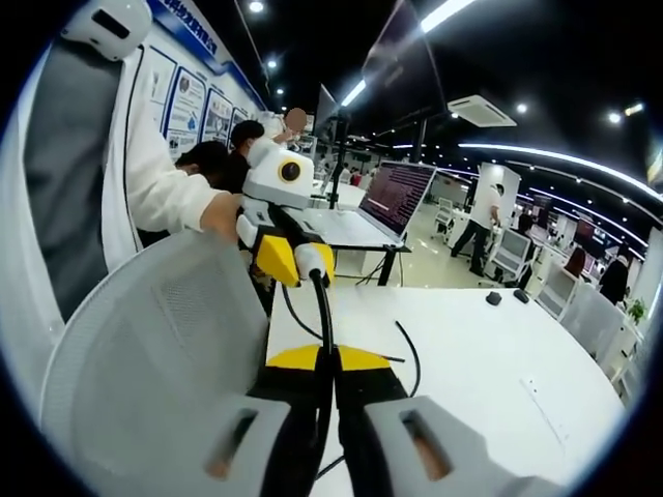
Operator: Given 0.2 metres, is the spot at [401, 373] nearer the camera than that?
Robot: no
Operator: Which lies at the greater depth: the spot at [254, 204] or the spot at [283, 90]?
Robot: the spot at [283, 90]
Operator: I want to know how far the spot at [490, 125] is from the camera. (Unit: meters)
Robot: approx. 2.464 metres
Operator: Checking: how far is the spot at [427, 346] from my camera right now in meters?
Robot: approx. 0.429 metres
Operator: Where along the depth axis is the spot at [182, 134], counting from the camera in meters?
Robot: approx. 1.478 metres
